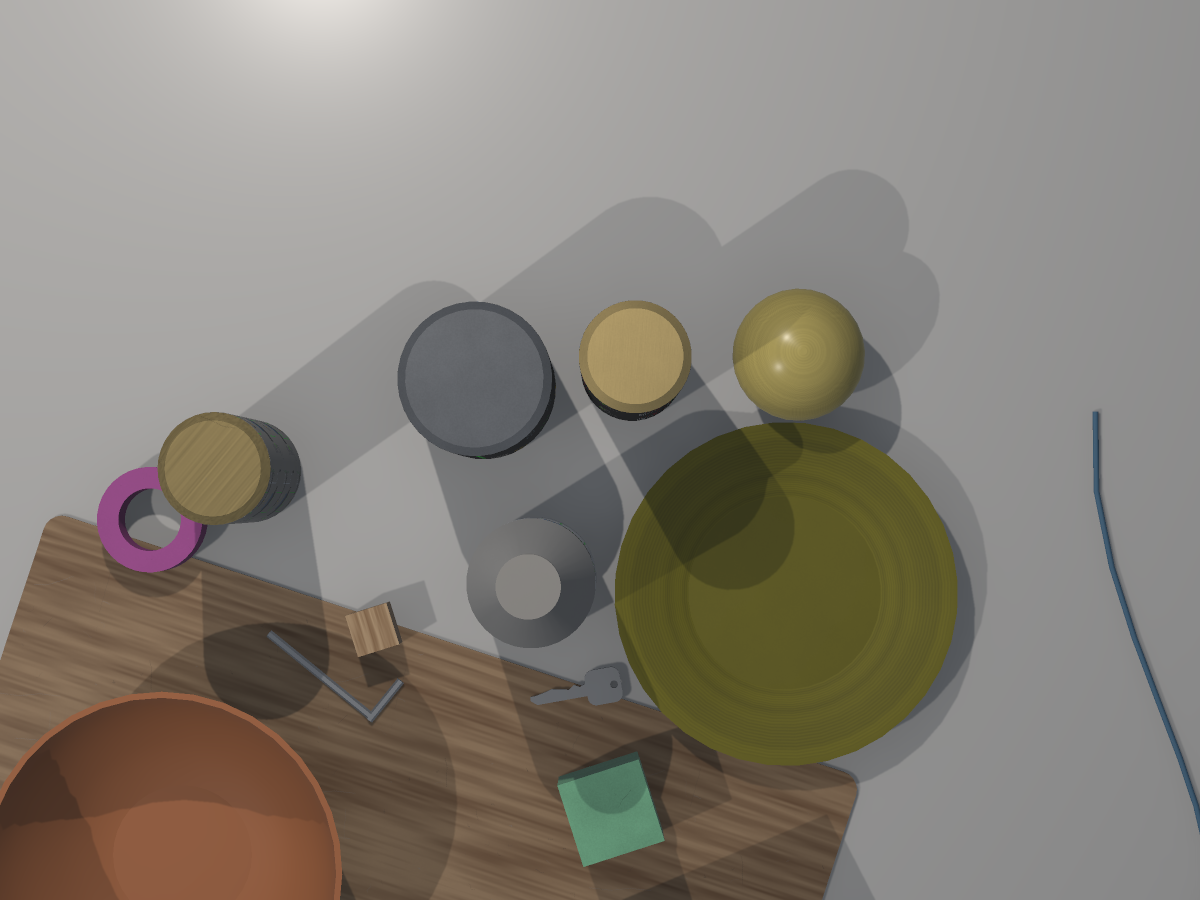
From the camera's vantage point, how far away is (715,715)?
135.0 centimetres

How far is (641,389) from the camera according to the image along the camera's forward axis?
123.4cm

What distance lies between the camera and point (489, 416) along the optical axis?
125.8cm

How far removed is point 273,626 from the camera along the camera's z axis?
1364mm

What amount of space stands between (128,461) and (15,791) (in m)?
0.18

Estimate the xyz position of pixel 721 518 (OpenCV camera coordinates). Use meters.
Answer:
(0.063, 0.035, 1.360)

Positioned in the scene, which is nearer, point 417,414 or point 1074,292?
point 417,414

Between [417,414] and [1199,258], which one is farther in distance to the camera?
[1199,258]

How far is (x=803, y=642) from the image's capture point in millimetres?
1360

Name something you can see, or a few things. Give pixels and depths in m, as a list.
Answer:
- can (228, 469): 1.234 m
- key (591, 689): 1.360 m

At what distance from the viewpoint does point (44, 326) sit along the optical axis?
1369mm

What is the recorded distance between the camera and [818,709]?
135.3cm

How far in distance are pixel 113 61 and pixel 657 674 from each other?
424mm

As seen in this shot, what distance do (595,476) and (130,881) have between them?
317 mm

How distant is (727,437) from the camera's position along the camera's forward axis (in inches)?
53.09

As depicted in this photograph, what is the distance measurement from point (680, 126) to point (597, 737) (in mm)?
319

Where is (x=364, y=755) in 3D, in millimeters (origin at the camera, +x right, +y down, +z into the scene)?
(-122, 158, 1363)
